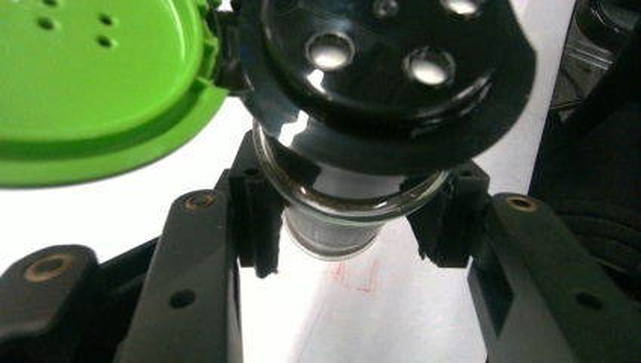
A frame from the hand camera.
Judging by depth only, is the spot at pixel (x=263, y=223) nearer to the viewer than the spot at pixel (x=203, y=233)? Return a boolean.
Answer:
False
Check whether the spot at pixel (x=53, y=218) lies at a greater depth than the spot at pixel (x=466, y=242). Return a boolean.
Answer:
True
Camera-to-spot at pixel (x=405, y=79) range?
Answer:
53 mm.
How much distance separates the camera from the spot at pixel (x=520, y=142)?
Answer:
258 mm.
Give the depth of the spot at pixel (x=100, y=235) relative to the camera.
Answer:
216 mm.
